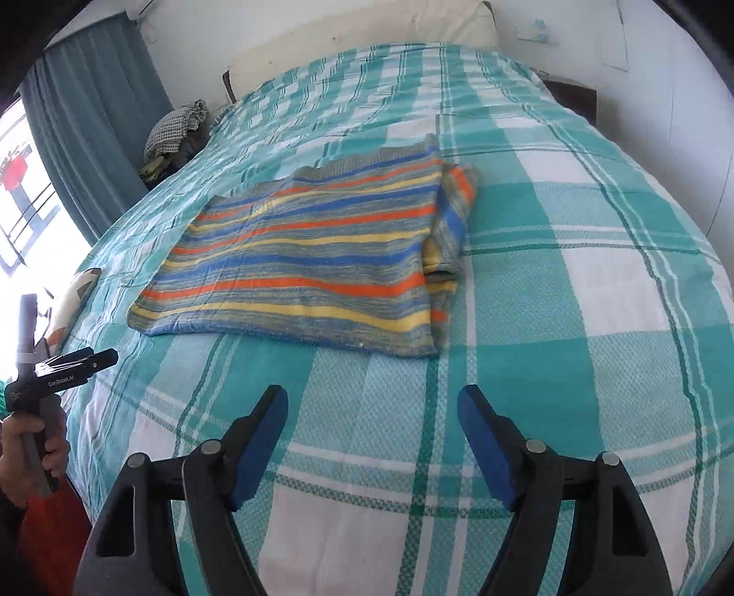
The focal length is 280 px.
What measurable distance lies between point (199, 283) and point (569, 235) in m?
0.353

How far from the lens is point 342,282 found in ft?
0.675

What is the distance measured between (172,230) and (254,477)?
0.540 meters

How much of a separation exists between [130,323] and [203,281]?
0.133m

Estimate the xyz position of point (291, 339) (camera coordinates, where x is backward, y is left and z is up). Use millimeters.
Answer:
(-190, 54, -18)

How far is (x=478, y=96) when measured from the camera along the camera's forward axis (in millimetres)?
507

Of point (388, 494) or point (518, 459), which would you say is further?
point (388, 494)

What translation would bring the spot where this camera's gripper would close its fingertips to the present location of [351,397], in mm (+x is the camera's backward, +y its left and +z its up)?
(-27, 12, -11)

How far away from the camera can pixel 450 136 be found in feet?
1.029

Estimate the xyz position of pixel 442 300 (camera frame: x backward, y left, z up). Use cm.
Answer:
(-17.5, -4.5, 0.8)

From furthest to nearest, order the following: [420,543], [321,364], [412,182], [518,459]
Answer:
[412,182] > [321,364] > [420,543] > [518,459]

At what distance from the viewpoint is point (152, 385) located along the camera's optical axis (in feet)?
0.664

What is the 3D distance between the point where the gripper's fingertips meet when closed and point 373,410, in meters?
0.025

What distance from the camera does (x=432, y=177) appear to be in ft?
0.800

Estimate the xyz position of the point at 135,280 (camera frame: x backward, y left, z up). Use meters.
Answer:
(-0.364, 0.408, 0.058)

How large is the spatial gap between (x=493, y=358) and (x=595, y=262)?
109 millimetres

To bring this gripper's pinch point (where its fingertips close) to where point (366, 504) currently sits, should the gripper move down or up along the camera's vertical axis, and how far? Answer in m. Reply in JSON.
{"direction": "down", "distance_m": 0.057}

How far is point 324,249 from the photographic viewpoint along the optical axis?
0.772ft

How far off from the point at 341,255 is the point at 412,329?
0.094m

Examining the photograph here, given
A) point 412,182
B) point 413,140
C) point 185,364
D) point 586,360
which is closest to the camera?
point 586,360

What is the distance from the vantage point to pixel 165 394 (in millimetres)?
192

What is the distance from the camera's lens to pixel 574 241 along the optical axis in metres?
0.166

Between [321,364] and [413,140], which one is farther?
[413,140]

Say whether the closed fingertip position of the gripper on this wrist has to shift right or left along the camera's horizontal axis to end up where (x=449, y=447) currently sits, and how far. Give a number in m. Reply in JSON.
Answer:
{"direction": "right", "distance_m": 0.038}

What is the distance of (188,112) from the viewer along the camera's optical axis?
1431 mm

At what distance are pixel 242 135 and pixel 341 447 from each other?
1.377 metres

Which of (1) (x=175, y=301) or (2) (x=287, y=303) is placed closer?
(2) (x=287, y=303)
